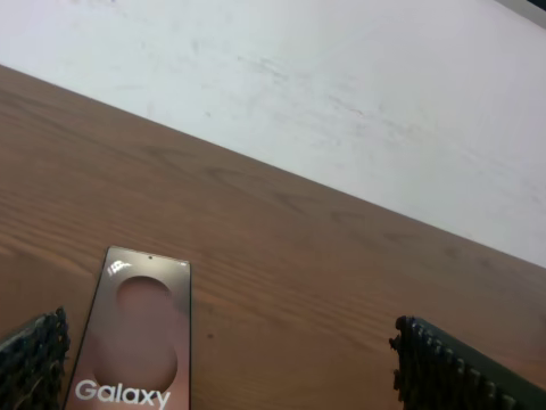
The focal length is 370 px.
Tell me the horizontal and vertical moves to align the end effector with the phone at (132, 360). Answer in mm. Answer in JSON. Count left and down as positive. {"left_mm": 74, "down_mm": 136}
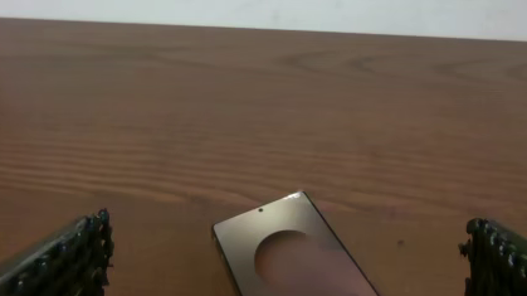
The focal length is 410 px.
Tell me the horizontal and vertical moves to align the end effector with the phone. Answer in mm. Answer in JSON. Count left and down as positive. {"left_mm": -1, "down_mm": 144}
